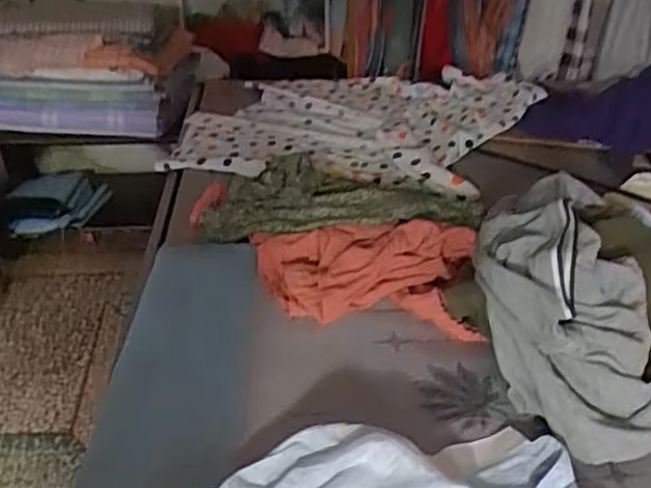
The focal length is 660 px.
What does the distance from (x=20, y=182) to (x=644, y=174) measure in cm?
187.5

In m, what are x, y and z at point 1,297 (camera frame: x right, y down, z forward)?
(-1.060, 0.175, 2.269)

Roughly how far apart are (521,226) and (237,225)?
405 mm

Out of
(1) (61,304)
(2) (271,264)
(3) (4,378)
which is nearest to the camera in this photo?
(2) (271,264)

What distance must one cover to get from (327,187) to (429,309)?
0.324 m

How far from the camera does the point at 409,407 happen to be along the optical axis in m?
0.679

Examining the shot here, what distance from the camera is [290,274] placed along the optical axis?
84.7 centimetres

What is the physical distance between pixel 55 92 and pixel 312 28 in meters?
0.918

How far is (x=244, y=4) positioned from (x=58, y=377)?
1.281 meters

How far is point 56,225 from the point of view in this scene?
2241mm

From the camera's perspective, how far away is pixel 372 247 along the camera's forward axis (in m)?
0.856

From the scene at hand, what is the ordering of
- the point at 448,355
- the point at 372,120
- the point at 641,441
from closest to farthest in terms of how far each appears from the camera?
the point at 641,441 < the point at 448,355 < the point at 372,120

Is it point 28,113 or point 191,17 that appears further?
point 191,17

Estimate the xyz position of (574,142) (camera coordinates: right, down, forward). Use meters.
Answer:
(0.465, -0.189, 1.203)

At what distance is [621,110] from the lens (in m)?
1.218

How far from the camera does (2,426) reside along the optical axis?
5.811 ft

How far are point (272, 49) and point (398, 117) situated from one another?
129.1cm

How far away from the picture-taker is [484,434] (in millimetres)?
651

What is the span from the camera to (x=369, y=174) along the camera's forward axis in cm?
112.1

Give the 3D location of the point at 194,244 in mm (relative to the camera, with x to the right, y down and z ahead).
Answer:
(-182, 1, 945)

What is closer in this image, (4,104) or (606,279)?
(606,279)

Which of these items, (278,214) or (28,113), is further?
(28,113)

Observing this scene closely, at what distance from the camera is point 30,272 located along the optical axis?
7.408 ft
